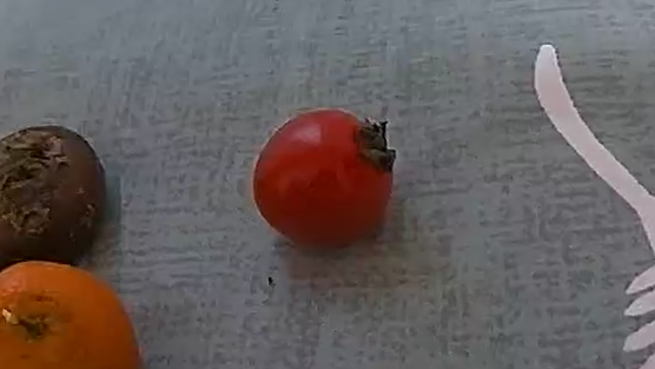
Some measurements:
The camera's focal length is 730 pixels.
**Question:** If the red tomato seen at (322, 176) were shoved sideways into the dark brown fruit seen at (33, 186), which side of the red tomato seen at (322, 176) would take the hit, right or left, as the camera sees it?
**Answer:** Left

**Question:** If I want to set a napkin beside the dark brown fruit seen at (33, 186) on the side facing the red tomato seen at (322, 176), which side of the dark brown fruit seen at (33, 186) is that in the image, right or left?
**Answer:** Right

